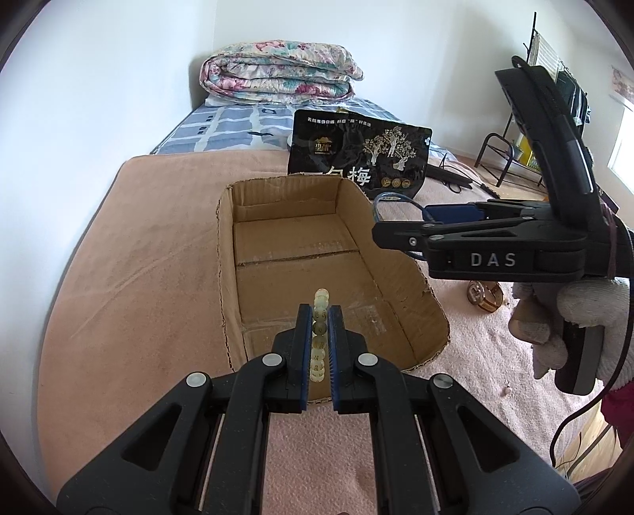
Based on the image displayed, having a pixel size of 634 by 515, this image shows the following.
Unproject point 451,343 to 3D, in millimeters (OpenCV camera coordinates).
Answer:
(150, 105, 231)

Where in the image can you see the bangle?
(386, 196)

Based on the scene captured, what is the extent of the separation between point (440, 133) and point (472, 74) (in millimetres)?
650

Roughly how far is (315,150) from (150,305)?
11.94 inches

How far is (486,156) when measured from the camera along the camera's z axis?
6.038 feet

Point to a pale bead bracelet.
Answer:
(320,313)

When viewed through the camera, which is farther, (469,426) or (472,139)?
(472,139)

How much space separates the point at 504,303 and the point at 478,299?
6.9 cm

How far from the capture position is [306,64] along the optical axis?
84.3 cm

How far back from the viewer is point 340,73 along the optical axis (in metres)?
0.905

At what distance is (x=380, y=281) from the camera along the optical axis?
27.0 centimetres

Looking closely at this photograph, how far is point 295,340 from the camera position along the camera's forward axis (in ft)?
0.283

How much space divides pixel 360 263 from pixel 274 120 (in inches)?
26.23

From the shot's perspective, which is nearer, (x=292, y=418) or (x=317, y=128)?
(x=292, y=418)

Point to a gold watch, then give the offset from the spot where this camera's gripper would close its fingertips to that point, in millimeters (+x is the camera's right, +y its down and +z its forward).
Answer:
[483,295], offset (215, 24, 130)

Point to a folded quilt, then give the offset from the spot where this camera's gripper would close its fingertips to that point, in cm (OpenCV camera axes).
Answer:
[277,71], offset (-17.7, -82.0, 72.7)

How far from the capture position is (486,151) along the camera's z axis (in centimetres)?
179.5

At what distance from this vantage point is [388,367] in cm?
6.9

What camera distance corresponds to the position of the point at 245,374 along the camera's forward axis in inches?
2.55

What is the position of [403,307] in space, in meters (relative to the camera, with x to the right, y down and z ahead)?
(0.087, 0.059, 0.234)

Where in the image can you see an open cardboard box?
(226, 253)

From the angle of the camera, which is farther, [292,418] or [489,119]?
[489,119]
